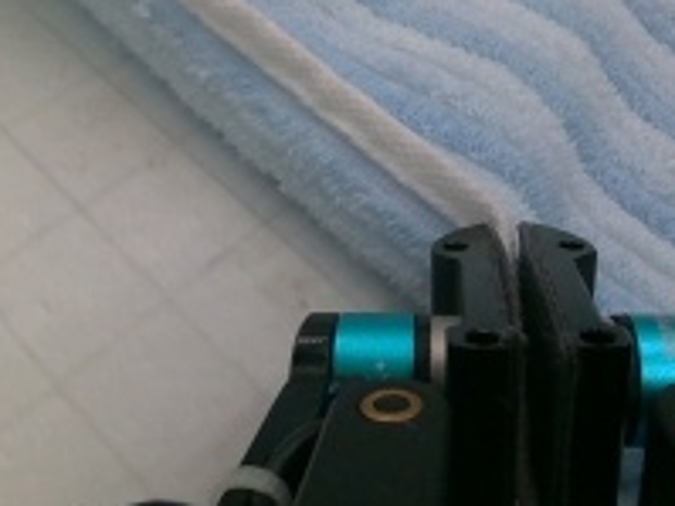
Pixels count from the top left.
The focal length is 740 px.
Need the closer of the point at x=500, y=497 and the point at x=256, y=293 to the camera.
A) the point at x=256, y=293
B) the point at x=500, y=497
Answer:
B) the point at x=500, y=497
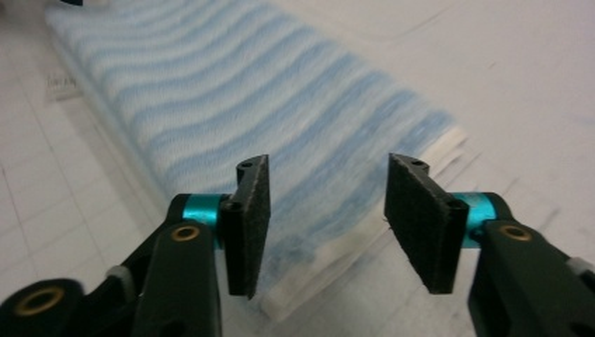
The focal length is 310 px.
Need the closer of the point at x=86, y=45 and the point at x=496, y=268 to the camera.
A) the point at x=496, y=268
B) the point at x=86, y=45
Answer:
A) the point at x=496, y=268
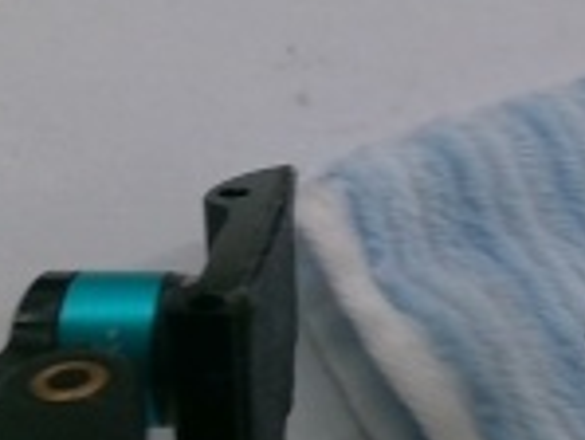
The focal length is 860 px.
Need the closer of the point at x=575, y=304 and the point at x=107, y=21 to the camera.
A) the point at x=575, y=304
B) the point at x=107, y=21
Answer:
A) the point at x=575, y=304
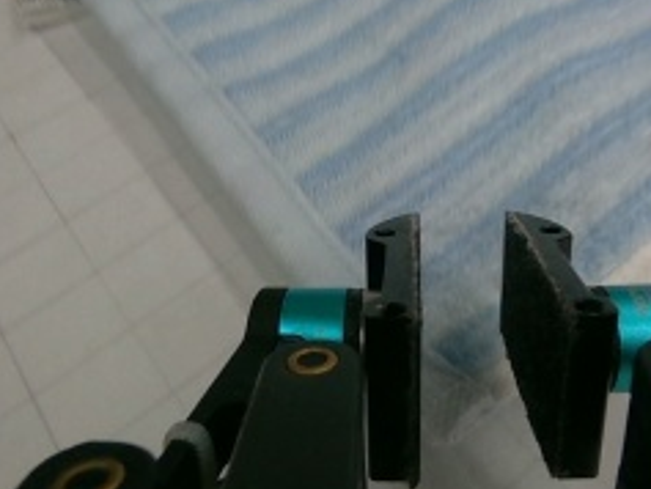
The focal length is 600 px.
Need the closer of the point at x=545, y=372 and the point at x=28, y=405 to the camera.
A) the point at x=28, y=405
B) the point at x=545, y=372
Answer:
B) the point at x=545, y=372
